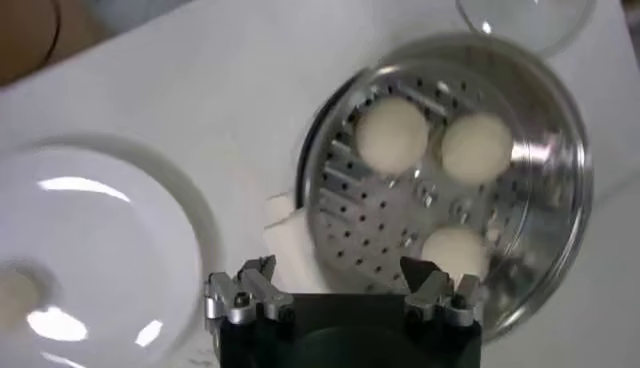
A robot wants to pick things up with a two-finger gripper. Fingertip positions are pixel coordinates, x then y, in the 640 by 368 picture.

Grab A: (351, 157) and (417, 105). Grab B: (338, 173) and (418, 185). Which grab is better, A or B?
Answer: A

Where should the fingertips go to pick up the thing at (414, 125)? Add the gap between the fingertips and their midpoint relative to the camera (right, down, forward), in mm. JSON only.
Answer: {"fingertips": [[374, 96], [403, 176]], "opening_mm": 89, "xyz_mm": [68, -52, 344]}

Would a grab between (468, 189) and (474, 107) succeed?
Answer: Yes

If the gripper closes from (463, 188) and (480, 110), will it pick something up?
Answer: Yes

